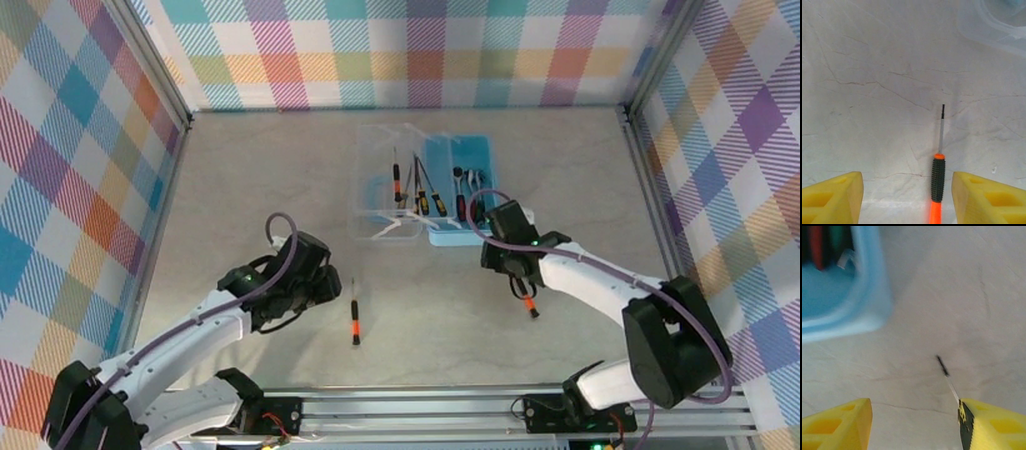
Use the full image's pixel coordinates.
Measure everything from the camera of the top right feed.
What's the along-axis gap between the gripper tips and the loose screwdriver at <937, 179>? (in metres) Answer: approx. 0.064 m
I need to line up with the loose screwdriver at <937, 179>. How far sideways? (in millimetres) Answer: 30 mm right
